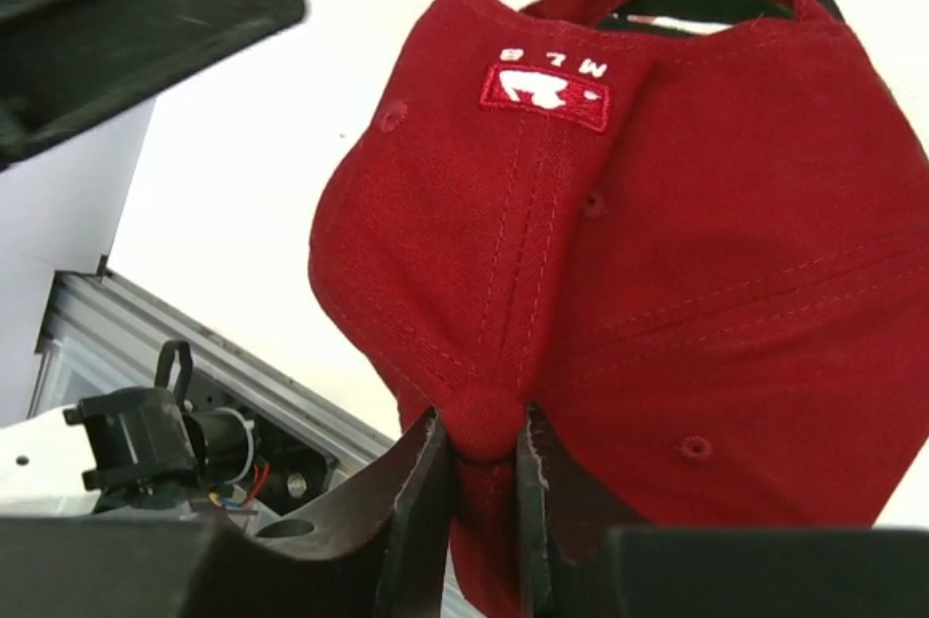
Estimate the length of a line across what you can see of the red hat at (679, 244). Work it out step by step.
Real size ≈ 14.5 cm
Endpoints: (391, 388), (910, 129)
Apparent size = √((910 − 391)² + (388 − 129)²) = 580 px
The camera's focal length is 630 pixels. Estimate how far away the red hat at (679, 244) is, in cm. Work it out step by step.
Distance = focal length × real size / apparent size = 630 × 14.5 / 580 = 15.8 cm
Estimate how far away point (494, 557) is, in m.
0.13
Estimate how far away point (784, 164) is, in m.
0.15
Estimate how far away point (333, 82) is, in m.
0.53
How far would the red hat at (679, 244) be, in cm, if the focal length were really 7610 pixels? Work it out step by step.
Distance = focal length × real size / apparent size = 7610 × 14.5 / 580 = 190.2 cm
